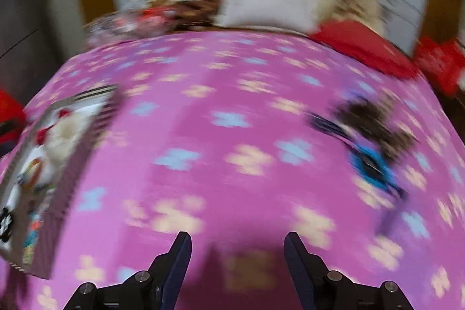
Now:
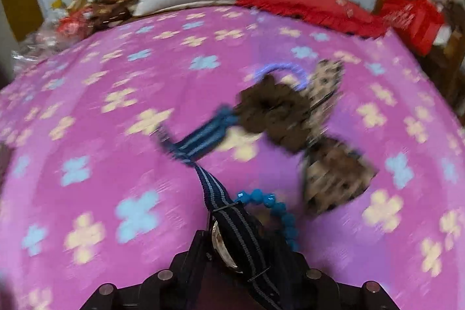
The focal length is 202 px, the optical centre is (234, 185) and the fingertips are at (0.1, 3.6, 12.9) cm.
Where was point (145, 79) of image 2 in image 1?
[270, 79]
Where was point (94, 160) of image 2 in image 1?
[250, 116]
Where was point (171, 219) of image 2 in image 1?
[322, 159]
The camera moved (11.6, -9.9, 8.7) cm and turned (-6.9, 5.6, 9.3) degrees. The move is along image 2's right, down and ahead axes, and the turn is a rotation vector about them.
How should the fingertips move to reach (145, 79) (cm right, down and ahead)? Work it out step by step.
In image 1: (270, 79)
Lens distortion: too large to triangulate
Depth by eye ≈ 21.3 cm
Right of the camera ≈ -11.4 cm
Down from the camera ≈ -13.5 cm
From the fingertips = (right, down, depth) - fingertips = (-11.4, -13.5, 21.3) - (0.1, 3.6, 12.9) = (-11.5, -17.1, 8.4) cm
Between the fingers? no
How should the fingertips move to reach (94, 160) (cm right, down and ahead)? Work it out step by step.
In image 1: (250, 116)
Lens distortion: too large to triangulate
Depth by eye ≈ 16.2 cm
Right of the camera ≈ -13.7 cm
Down from the camera ≈ -2.5 cm
From the fingertips = (right, down, depth) - fingertips = (-13.7, -2.5, 16.2) - (0.1, 3.6, 12.9) = (-13.8, -6.1, 3.3) cm
Between the fingers? no
